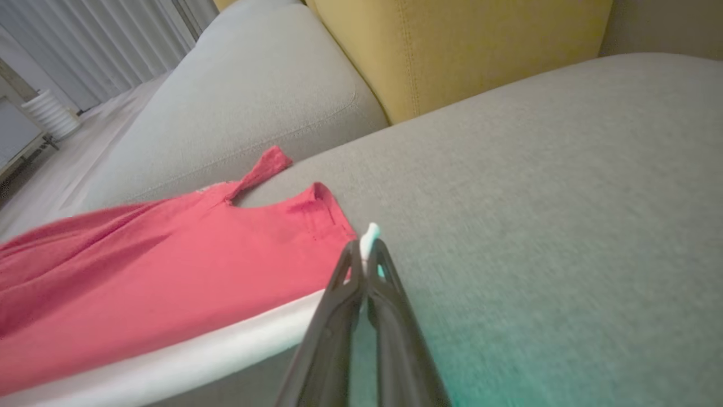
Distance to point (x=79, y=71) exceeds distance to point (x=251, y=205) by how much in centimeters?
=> 244 cm.
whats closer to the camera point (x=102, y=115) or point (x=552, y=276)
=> Point (x=552, y=276).
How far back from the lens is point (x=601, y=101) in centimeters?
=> 21 cm.
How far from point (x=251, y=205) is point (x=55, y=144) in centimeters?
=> 339 cm.
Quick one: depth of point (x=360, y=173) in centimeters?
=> 23 cm.
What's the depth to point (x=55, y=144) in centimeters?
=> 231 cm.
